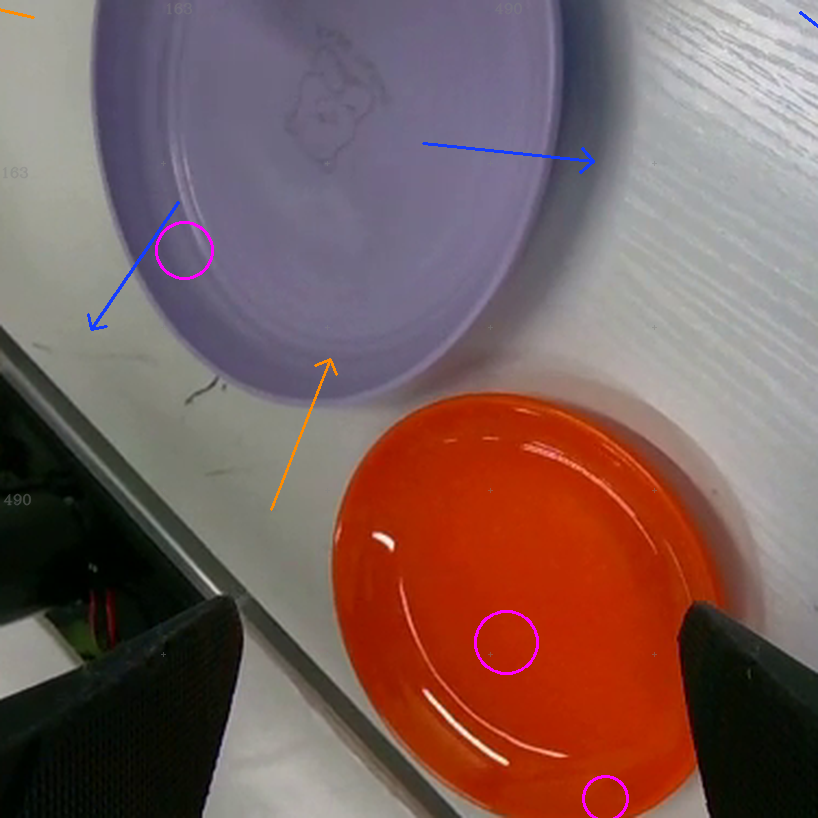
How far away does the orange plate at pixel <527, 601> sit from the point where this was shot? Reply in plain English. The camera is separated from the orange plate at pixel <527, 601> by 28.9 centimetres.
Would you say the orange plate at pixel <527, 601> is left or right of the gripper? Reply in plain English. To reach the orange plate at pixel <527, 601>, the hand has to go right.
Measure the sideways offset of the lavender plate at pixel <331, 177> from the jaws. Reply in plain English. The side offset from the fingertips to the lavender plate at pixel <331, 177> works out to 5.1 centimetres left.
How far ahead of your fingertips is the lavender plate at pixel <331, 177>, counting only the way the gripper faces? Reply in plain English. Along the tool axis, the lavender plate at pixel <331, 177> sits beyond the tool tip by 19.7 centimetres.
